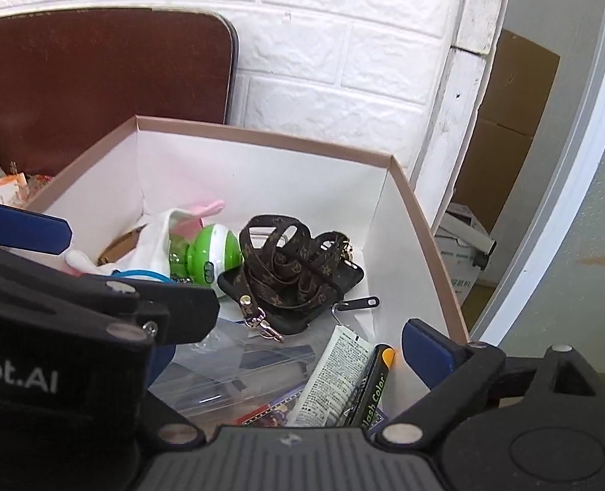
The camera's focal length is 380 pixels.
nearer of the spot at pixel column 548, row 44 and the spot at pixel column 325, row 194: the spot at pixel column 325, row 194
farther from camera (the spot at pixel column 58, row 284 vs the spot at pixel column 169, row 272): the spot at pixel column 169, row 272
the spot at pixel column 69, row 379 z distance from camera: 2 inches
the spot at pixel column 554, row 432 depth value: 2 inches
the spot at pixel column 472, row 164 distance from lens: 51 inches
